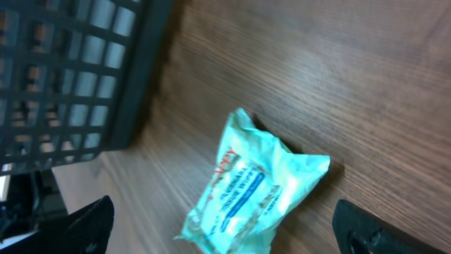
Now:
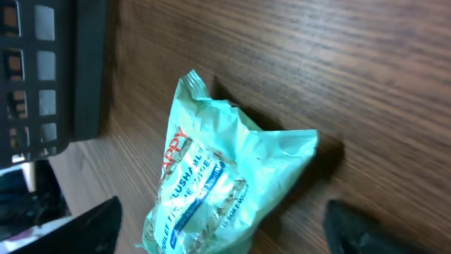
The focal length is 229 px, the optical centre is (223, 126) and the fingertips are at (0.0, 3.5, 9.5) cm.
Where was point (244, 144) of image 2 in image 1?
[280, 161]
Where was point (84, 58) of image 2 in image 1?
[133, 83]
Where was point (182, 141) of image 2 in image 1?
[233, 157]
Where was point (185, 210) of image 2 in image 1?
[233, 205]
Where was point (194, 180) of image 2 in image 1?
[240, 184]
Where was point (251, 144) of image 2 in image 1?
[285, 162]
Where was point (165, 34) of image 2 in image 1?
[214, 78]
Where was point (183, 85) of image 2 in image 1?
[234, 117]
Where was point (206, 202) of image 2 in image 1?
[250, 199]
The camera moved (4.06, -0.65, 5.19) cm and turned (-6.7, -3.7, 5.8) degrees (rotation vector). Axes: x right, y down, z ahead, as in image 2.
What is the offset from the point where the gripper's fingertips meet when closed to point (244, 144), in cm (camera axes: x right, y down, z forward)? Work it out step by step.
Match in image 1: (280, 161)
Lens distortion: small
Corrected for the turn = (280, 161) rotated by (6.7, 3.7, -5.8) degrees = (297, 128)
Disparity in x = 297 − 244 = 53 px
Pixels from centre = 297 − 223 = 74 px
Depth = (focal length × move right − pixels from centre × move ahead) ÷ disparity = (229 × 4.06 − 74 × 5.19) ÷ 53 = (929.74 − 384.06) ÷ 53 = 545.68 ÷ 53 = 10.3 cm
Right of the camera = (x − centre x) × depth ÷ focal length = (244 − 223) × 10.3 ÷ 229 = 0.9 cm
Down from the camera = (y − centre y) × depth ÷ focal length = (144 − 126) × 10.3 ÷ 229 = 0.8 cm
From the fingertips = (right, down, depth) − fingertips = (0.9, 0.8, 10.3) − (0.0, 3.5, 9.5) = (0.9, -2.7, 0.8) cm
Between the fingers? no
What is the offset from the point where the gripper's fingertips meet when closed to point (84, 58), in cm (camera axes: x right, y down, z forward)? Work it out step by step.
Match in image 1: (133, 83)
Lens distortion: small
Corrected for the turn = (133, 83) rotated by (6.7, 3.7, -5.8) degrees = (142, 65)
Disparity in x = 142 − 84 = 58 px
Pixels from centre = 142 − 223 = -81 px
Depth = (focal length × move right − pixels from centre × move ahead) ÷ disparity = (229 × 4.06 − (-81) × 5.19) ÷ 58 = (929.74 − (-420.39)) ÷ 58 = 1350.13 ÷ 58 = 23.3 cm
Right of the camera = (x − centre x) × depth ÷ focal length = (84 − 223) × 23.3 ÷ 229 = -14.1 cm
Down from the camera = (y − centre y) × depth ÷ focal length = (58 − 126) × 23.3 ÷ 229 = -6.9 cm
From the fingertips = (right, down, depth) − fingertips = (-14.1, -6.9, 23.3) − (0.0, 3.5, 9.5) = (-14.1, -10.4, 13.8) cm
Between the fingers? no
